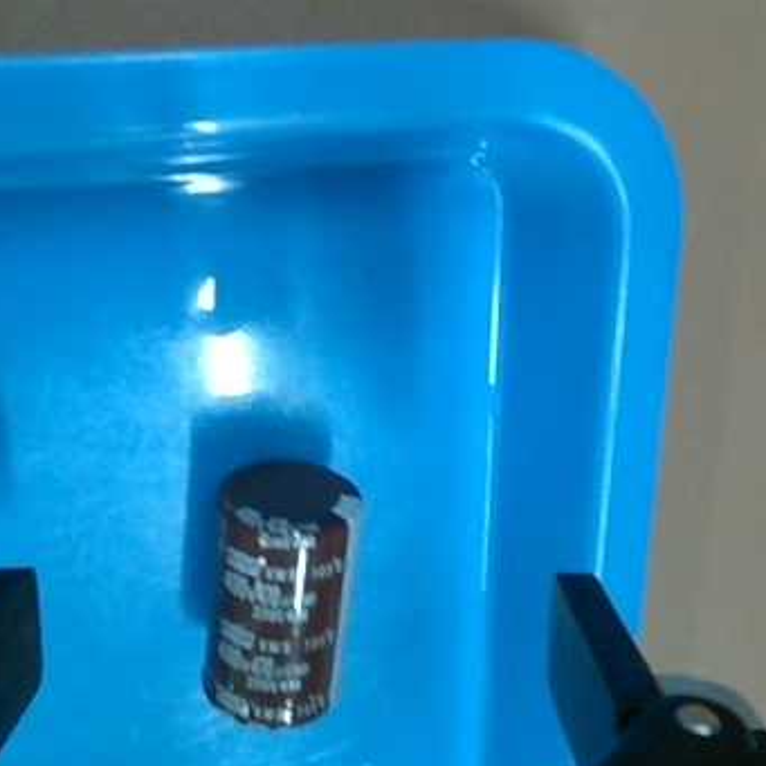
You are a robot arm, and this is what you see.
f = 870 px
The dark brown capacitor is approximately 3 cm in width.
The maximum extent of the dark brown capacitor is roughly 5 cm.
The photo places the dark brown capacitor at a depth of 17 cm.
